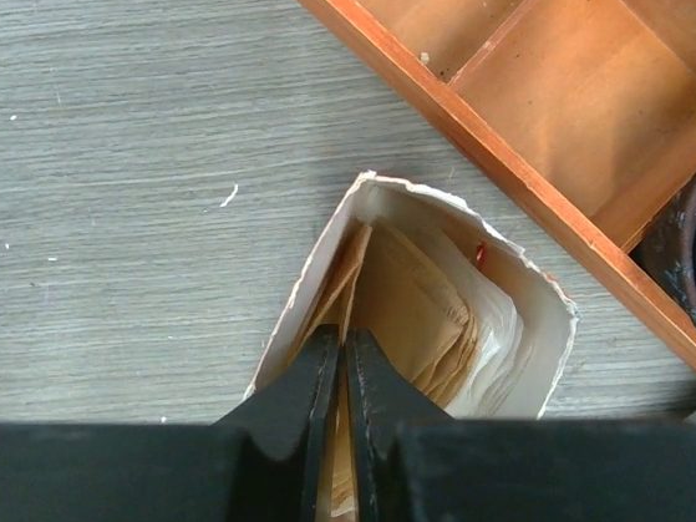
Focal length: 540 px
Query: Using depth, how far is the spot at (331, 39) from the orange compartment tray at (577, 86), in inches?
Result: 4.1 in.
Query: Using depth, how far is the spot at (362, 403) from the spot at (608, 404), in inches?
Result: 8.0 in.
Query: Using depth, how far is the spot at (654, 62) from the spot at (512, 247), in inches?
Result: 6.4 in.
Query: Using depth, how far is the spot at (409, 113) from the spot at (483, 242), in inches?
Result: 4.7 in.
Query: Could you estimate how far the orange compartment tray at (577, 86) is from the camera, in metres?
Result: 0.226 m.
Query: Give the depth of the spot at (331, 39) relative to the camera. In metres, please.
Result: 0.230 m.
